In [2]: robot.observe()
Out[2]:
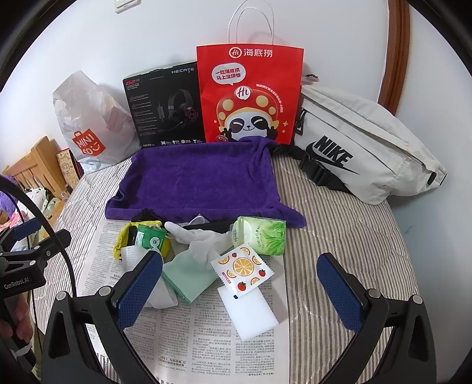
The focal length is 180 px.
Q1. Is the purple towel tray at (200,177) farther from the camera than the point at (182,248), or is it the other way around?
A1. The purple towel tray at (200,177).

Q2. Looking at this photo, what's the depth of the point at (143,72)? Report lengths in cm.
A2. Approx. 31.6 cm.

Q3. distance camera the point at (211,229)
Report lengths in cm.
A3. Approx. 29.2 cm.

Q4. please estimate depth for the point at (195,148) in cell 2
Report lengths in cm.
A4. Approx. 42.6 cm.

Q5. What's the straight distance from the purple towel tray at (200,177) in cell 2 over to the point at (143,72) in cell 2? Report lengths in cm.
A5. Approx. 31.3 cm.

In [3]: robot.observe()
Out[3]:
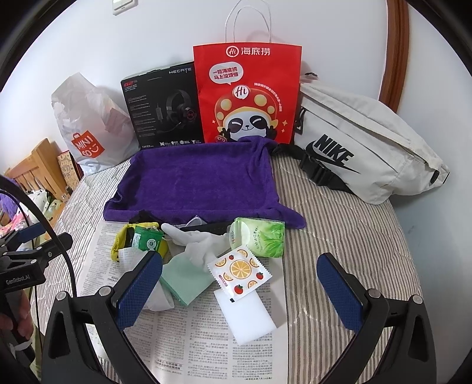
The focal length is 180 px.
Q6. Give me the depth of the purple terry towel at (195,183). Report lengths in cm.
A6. Approx. 37.5 cm.

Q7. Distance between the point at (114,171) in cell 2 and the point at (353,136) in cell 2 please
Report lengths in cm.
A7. Approx. 61.1 cm.

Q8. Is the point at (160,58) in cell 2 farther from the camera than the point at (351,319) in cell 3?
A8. Yes.

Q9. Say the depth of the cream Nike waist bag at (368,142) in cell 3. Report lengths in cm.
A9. Approx. 26.6 cm.

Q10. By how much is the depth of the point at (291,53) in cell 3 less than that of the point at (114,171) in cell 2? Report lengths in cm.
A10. 16.4 cm.

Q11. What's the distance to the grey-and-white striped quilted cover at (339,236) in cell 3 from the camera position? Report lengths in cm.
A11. Approx. 28.5 cm.

